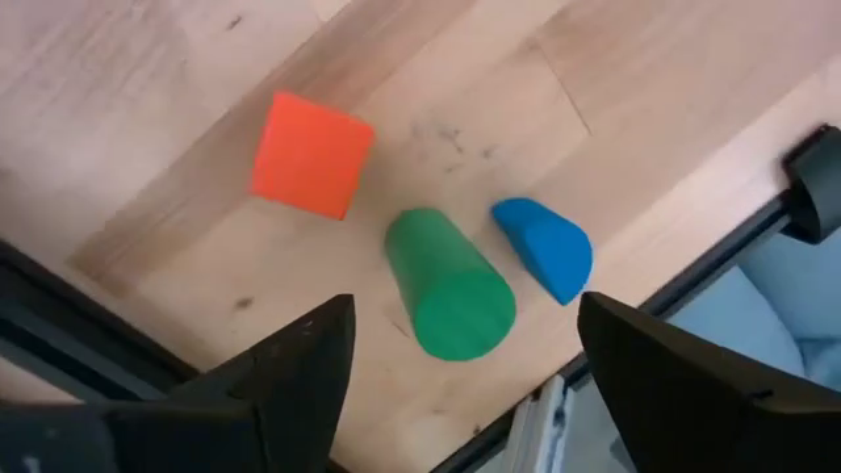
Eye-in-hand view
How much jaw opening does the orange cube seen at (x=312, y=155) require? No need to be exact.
3 cm
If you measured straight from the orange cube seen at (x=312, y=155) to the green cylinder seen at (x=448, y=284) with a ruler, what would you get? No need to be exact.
5 cm
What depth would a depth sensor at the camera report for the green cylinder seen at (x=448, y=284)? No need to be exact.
12 cm
